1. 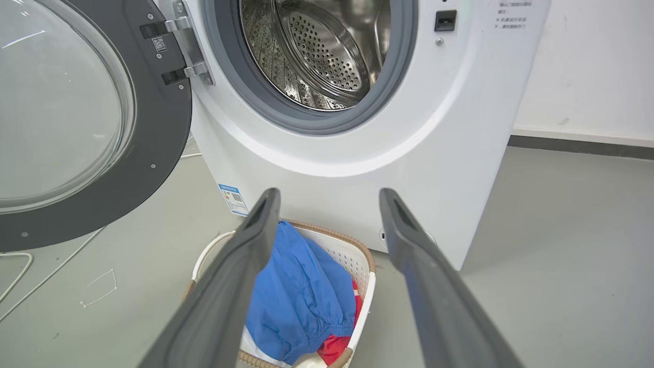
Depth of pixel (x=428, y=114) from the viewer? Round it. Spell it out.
fourteen inches
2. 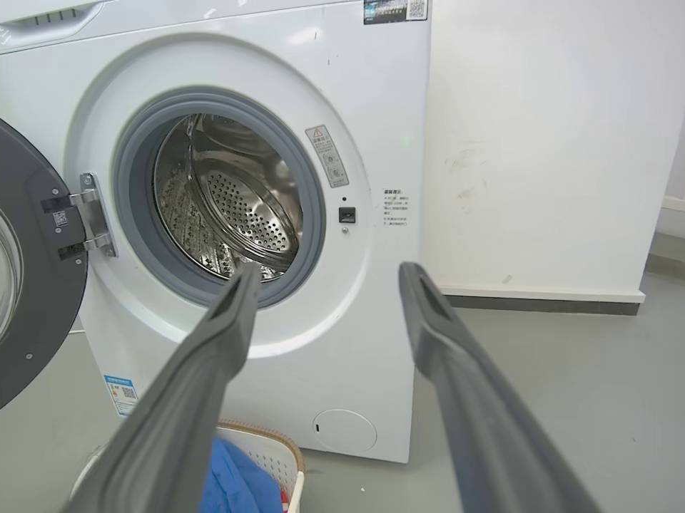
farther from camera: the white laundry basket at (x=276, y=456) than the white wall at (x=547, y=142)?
no
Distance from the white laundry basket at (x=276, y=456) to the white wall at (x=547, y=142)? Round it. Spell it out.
thirty-eight inches
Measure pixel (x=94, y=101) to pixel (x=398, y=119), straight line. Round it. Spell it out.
seventeen inches
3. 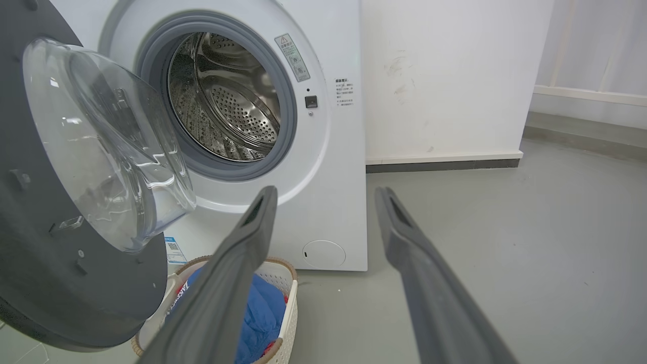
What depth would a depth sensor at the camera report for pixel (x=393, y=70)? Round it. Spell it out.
thirty-eight inches
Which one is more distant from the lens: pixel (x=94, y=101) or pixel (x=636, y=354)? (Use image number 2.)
pixel (x=636, y=354)
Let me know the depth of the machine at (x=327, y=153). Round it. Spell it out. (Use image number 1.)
nineteen inches
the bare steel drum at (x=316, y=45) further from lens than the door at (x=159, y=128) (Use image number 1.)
yes
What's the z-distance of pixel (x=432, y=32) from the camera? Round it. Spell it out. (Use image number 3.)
thirty-four inches
